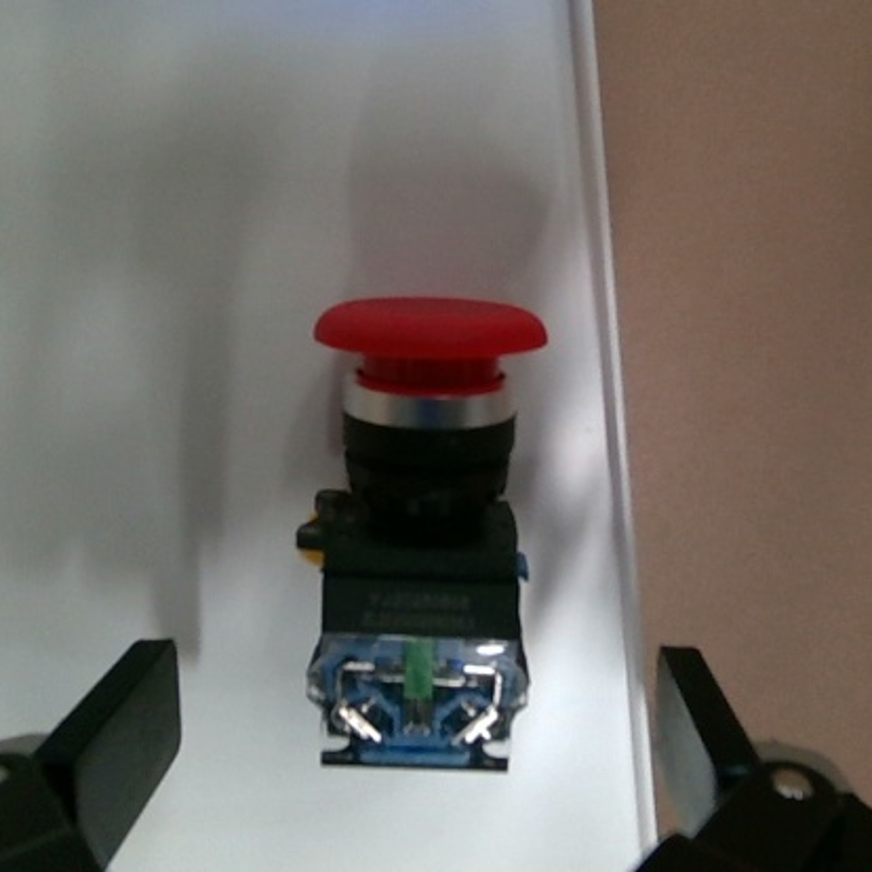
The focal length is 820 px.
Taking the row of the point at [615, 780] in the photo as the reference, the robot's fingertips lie above it.
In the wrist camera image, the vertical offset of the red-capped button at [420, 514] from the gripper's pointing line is 36 millimetres up.
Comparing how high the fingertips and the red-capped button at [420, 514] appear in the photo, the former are lower.
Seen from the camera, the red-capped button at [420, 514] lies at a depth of 145 millimetres.
